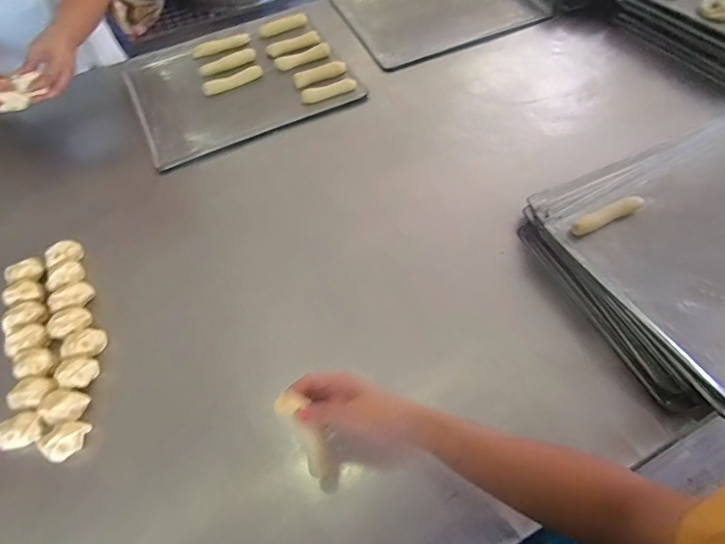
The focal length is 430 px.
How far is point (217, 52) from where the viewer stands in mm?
994

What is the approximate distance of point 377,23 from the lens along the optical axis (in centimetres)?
103.6

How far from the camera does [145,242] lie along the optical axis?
2.416ft

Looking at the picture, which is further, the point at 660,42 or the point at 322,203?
the point at 660,42

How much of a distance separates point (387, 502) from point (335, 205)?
18.20 inches

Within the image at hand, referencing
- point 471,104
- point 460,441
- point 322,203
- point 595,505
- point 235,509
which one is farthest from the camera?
point 471,104

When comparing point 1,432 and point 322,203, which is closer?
point 1,432

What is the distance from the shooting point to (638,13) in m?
0.994

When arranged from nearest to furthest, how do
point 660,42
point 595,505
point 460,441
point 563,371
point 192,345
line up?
point 595,505 → point 460,441 → point 563,371 → point 192,345 → point 660,42

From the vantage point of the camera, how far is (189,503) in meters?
0.554

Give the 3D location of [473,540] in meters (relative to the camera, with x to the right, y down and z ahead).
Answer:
(0.134, 0.322, 0.523)

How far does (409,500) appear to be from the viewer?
54.9cm

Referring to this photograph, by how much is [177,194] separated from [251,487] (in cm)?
52.0

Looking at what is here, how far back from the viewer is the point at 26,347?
62.6 cm

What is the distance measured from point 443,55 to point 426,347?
68.2 centimetres

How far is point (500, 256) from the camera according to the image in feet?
2.355

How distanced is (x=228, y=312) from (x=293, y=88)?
52.1 cm

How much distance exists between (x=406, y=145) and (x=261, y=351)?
0.461 meters

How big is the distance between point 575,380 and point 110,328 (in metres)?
0.688

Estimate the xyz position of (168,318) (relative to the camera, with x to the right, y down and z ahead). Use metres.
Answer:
(-0.309, 0.075, 0.693)

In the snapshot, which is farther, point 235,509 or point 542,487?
point 235,509

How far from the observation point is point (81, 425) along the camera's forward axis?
1.931ft

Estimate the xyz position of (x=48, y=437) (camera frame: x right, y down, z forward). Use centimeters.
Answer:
(-40.8, 21.5, 56.4)
